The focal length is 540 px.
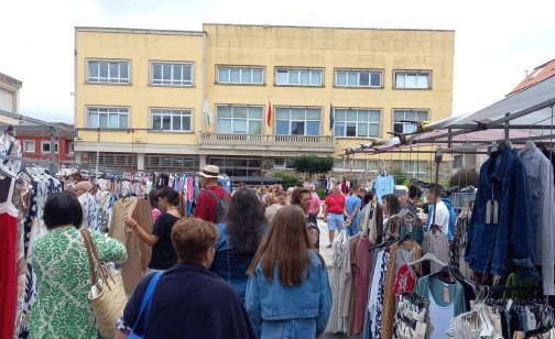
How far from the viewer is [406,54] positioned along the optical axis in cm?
3414

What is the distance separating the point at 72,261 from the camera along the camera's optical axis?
11.3 feet

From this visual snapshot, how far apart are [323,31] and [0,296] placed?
103 ft

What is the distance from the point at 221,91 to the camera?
113 feet

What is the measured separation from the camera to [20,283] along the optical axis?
4786 mm

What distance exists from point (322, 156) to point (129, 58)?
43.3 feet

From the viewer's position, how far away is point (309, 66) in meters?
34.2

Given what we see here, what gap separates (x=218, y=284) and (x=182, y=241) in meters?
0.28

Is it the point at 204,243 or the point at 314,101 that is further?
the point at 314,101

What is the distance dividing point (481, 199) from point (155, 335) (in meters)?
2.59

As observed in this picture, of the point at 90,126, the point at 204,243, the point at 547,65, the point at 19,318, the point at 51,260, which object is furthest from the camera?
the point at 90,126

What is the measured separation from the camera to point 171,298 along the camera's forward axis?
253 centimetres

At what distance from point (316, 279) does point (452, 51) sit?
33.2 metres

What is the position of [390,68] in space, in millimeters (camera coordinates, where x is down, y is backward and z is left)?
(-6309, -34211, -7088)

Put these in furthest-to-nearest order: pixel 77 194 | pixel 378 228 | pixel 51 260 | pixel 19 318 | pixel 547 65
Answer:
1. pixel 547 65
2. pixel 77 194
3. pixel 378 228
4. pixel 19 318
5. pixel 51 260

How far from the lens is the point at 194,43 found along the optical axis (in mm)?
33279

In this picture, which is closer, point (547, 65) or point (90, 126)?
point (547, 65)

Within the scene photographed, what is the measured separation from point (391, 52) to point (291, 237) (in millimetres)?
32323

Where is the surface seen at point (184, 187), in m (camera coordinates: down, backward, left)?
(0.53, -15.63, 2.71)

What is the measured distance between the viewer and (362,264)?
614 cm

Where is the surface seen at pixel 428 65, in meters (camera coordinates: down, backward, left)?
(-6.48, -34.04, -9.46)

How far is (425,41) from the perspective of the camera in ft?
112

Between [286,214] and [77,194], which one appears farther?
[77,194]
